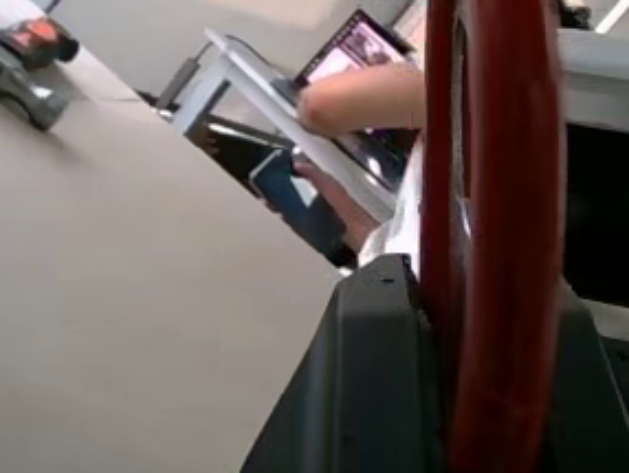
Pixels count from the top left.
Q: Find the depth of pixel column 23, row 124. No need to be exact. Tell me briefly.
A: Close to 51 centimeters.
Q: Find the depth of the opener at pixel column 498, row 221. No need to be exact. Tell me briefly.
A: Close to 6 centimeters.
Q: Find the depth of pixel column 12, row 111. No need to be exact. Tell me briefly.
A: Close to 52 centimeters.
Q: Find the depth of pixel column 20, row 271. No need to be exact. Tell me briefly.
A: Close to 36 centimeters.
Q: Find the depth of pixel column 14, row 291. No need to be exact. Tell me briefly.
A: Close to 34 centimeters.
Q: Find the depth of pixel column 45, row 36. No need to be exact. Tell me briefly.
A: Close to 60 centimeters.
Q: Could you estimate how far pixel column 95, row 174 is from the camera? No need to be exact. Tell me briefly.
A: I'd say 52 centimeters.
